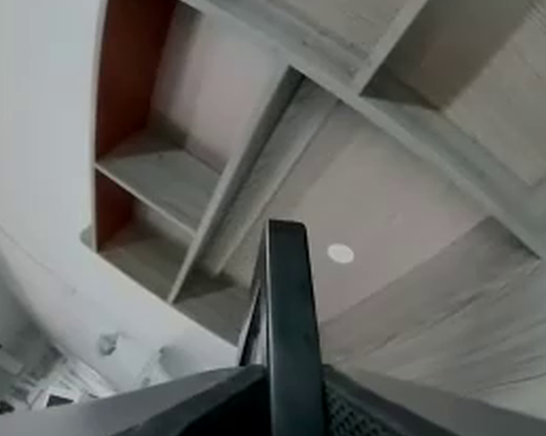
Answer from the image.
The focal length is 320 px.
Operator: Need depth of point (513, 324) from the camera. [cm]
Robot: 26.3 centimetres.
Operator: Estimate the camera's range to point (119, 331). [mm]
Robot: About 1607 millimetres.
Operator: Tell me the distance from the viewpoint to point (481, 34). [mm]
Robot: It's about 268 millimetres away.
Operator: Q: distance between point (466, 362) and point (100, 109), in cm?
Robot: They're about 56.8 centimetres apart.
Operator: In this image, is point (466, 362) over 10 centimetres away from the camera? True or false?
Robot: True
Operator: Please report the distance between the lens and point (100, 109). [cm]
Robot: Around 42.1 centimetres.
